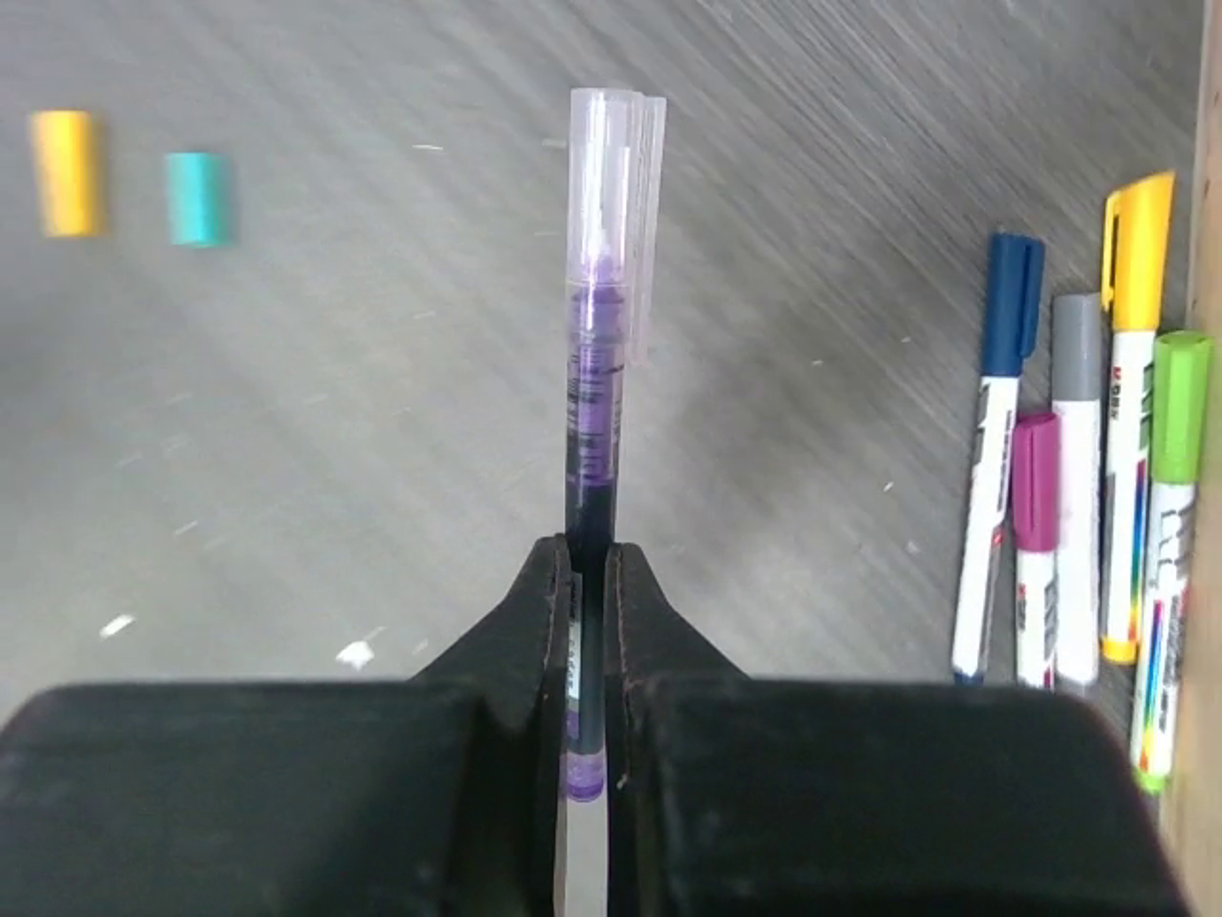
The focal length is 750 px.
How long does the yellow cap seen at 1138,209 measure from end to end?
Approximately 0.040 m.

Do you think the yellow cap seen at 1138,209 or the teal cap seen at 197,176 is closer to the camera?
The yellow cap.

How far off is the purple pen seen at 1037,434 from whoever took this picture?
Approximately 0.219 m.

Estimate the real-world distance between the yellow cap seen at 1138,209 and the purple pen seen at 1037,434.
Approximately 0.066 m.

